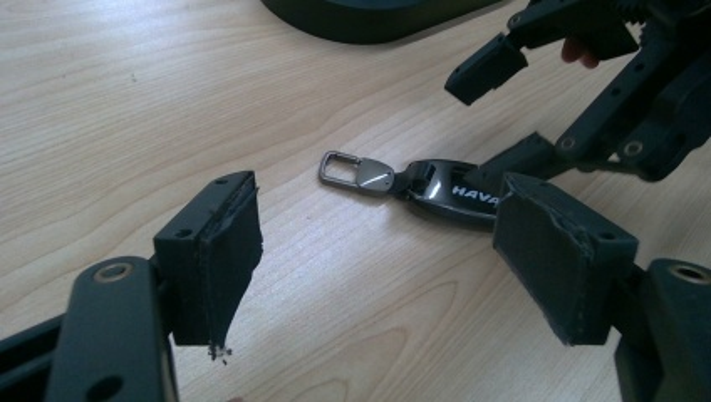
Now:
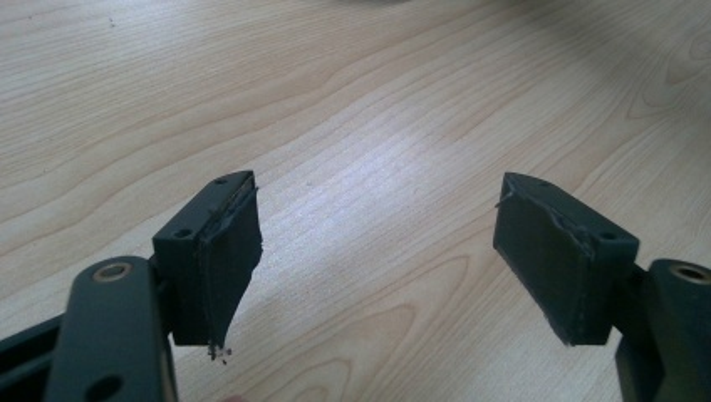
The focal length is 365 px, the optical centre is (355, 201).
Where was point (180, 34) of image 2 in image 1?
[193, 85]
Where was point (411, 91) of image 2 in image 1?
[402, 129]
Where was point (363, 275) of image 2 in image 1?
[358, 301]
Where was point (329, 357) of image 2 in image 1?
[328, 378]
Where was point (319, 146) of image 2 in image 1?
[318, 183]
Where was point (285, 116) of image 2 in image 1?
[287, 156]
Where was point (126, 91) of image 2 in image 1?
[145, 138]
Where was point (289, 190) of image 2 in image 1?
[290, 223]
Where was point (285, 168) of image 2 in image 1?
[287, 204]
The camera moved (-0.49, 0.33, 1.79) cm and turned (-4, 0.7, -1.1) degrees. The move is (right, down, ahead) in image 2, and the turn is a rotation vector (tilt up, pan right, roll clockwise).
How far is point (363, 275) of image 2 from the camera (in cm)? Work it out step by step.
Same point in image 1: (358, 301)
Lens distortion: small
Corrected for the turn = (358, 301) rotated by (4, -0.7, 1.1) degrees = (352, 274)
Shift in x = 352 - 363 = -11 px
Pixels from centre = 352 - 355 = -3 px
Depth = (focal length * move right - pixels from centre * move ahead) / shift = (365 * (-0.49) - (-3) * 1.79) / (-11) = (-178.85 - (-5.37)) / (-11) = -173.48 / (-11) = 15.8 cm
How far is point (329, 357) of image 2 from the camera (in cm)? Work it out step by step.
Same point in image 1: (328, 378)
Lens distortion: small
Corrected for the turn = (328, 378) rotated by (4, -0.7, 1.1) degrees = (321, 347)
Shift in y = 347 - 357 = -10 px
Pixels from centre = 347 - 201 = 146 px
Depth = (focal length * move down - pixels from centre * move ahead) / shift = (365 * 0.33 - 146 * 1.79) / (-10) = (120.45 - 261.34) / (-10) = -140.89 / (-10) = 14.1 cm
